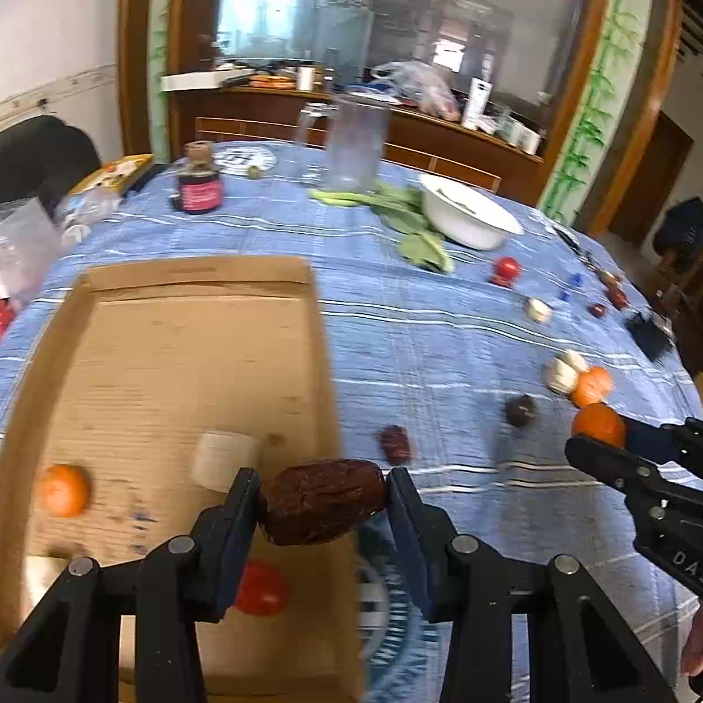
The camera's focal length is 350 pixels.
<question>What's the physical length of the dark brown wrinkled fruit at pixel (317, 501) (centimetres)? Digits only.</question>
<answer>3.9</answer>
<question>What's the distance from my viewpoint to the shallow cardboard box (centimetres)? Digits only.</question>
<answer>24.3</answer>
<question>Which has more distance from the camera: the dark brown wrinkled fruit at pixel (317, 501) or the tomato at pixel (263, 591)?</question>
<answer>tomato</answer>
